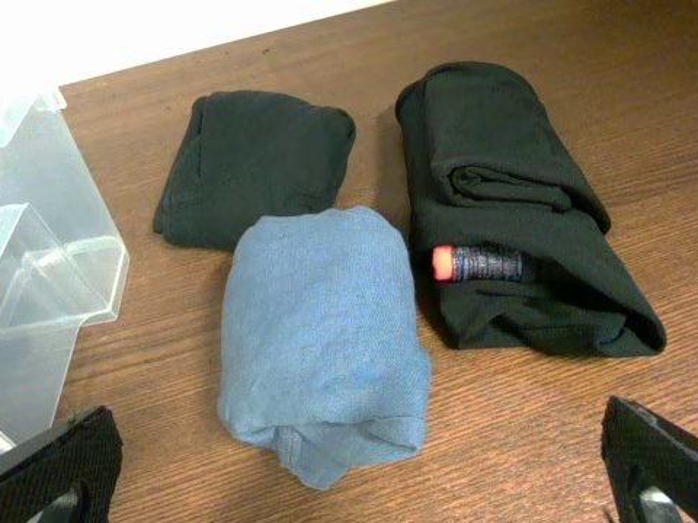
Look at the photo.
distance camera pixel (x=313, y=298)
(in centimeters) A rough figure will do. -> ~20 cm.
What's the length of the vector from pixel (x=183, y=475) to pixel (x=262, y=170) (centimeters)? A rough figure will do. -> ~18 cm.
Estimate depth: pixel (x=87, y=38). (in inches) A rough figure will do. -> ~20 in.
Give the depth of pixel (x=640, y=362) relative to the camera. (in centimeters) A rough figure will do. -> ~24 cm.
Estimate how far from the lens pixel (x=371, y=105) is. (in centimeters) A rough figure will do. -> ~43 cm.
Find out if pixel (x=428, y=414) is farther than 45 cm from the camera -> No.
